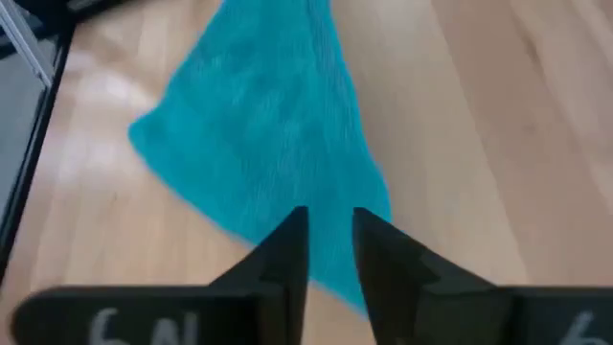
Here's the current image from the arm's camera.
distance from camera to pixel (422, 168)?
Around 21.4 cm.

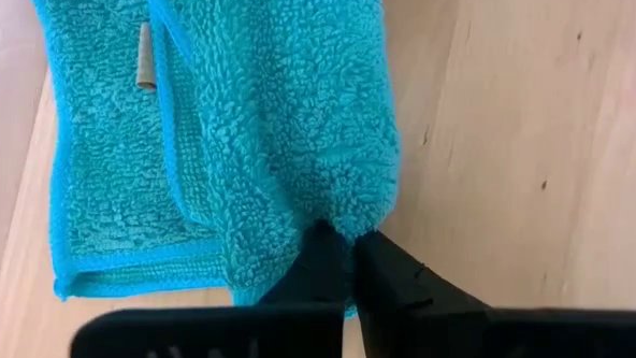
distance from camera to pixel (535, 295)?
Around 9.5 cm.

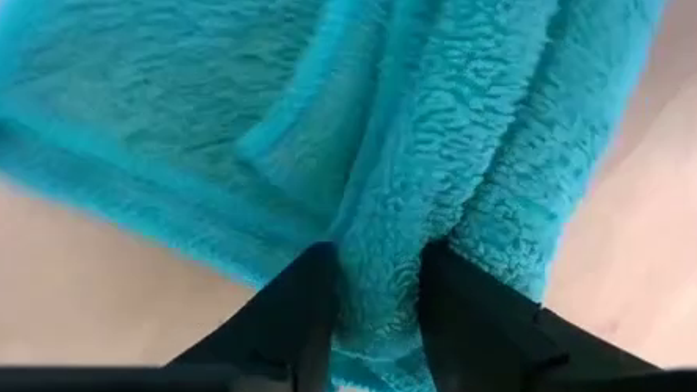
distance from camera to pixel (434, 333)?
Around 8.8 cm.

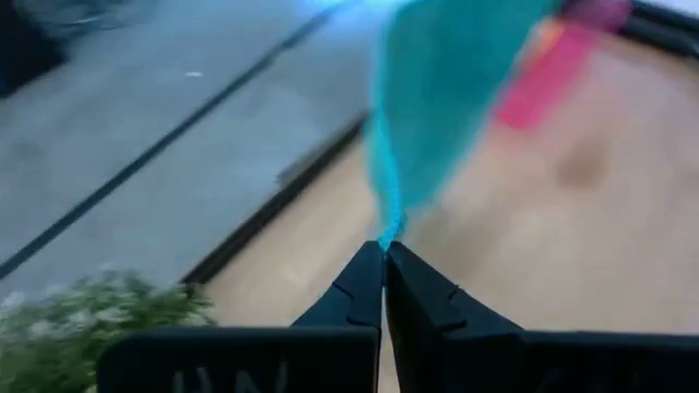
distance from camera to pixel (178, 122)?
Around 178.7 cm.

